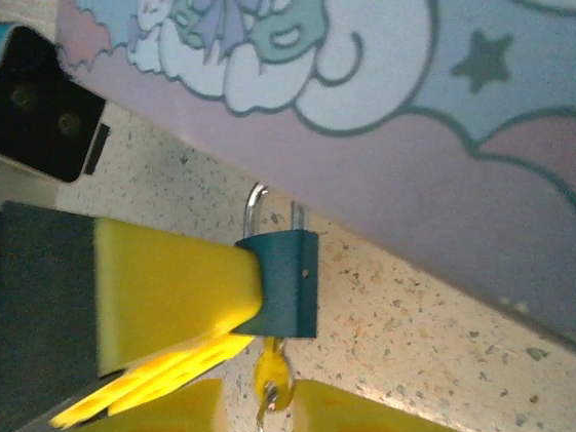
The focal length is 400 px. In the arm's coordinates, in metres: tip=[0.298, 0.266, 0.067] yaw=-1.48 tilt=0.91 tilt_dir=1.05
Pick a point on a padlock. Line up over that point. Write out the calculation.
Padlock: pixel (286, 253)
Going straight down, the gripper lands at: (284, 390)
Gap right in the picture ≈ 0.002 m
Gap up in the picture ≈ 0.033 m
Picture right, in the arm's axes = (cos(yaw), sin(yaw)) = (cos(-1.48), sin(-1.48)) = (0.091, -0.996)
Picture up, in the arm's axes = (-sin(yaw), cos(yaw)) = (0.996, 0.091)
Move = gap right × picture right + gap up × picture up = 0.002 × (0.091, -0.996) + 0.033 × (0.996, 0.091) = (0.033, 0.001) m
Target = tip + move = (0.298, 0.266) + (0.033, 0.001) = (0.331, 0.267) m
Distance to move = √(0.033² + 0.001²) = 0.033 m
Lined up to begin with (within 0.02 m)? 0.033 ≥ 0.02, so no
